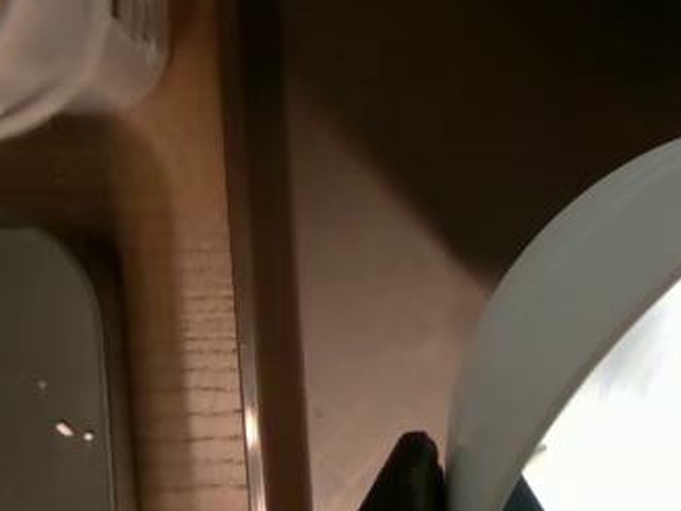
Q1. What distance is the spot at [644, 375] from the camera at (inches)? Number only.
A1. 4.3

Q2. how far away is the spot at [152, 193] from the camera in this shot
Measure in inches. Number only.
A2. 7.1

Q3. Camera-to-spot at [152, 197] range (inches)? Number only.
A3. 7.1

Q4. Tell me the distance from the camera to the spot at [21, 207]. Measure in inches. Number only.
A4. 7.1

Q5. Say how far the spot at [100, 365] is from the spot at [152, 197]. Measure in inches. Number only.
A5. 1.8

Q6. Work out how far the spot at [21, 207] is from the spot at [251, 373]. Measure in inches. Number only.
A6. 2.8

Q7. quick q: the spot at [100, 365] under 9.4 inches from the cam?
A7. yes

